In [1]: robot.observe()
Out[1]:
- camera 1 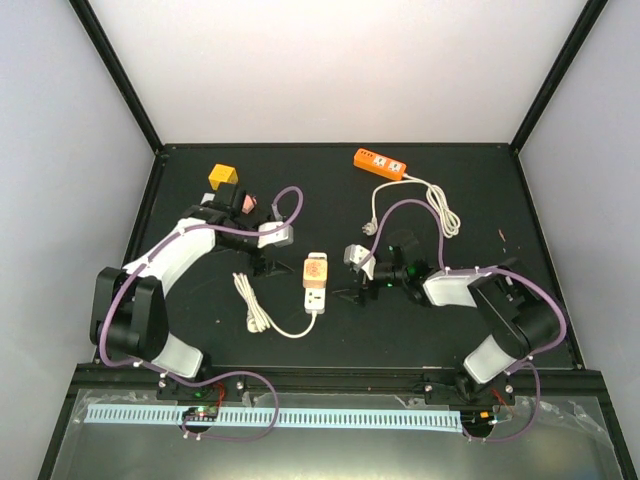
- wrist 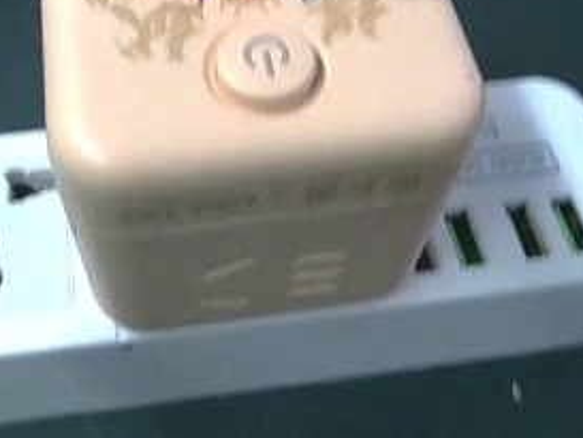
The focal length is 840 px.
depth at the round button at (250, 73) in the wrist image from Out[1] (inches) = 4
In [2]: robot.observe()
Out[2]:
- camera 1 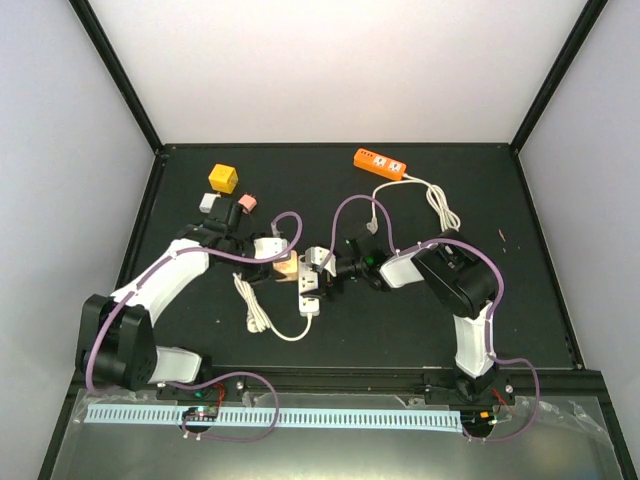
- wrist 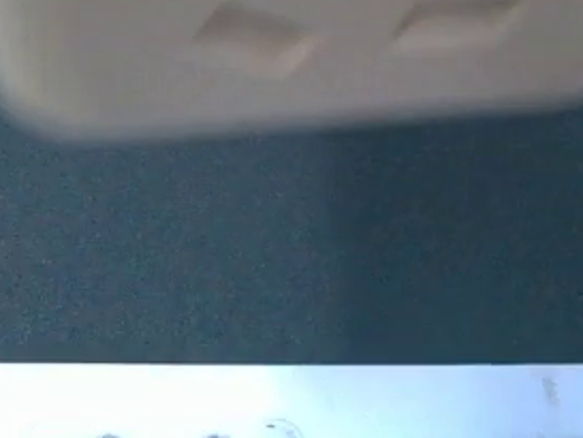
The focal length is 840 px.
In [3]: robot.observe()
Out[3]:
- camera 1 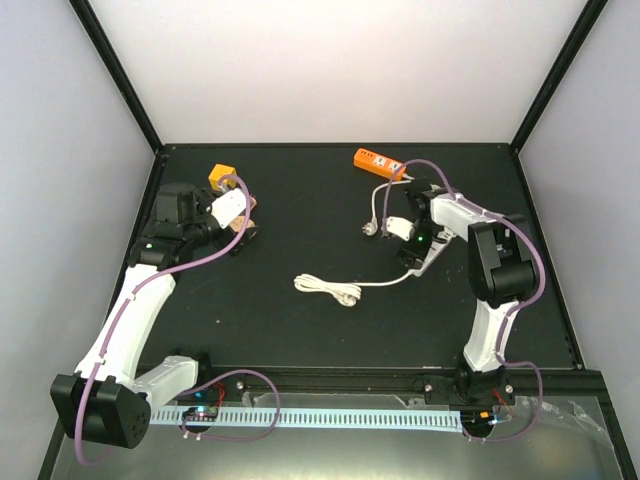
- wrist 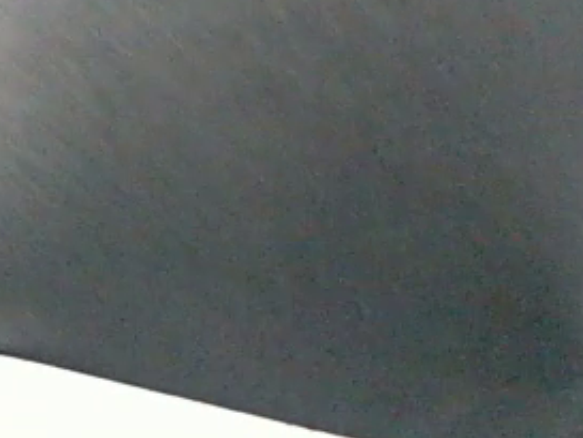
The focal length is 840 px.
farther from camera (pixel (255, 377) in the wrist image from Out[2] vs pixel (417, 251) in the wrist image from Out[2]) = pixel (417, 251) in the wrist image from Out[2]
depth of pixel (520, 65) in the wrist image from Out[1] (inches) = 9
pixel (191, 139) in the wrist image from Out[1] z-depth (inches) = 4
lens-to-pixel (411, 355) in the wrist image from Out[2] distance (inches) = 6
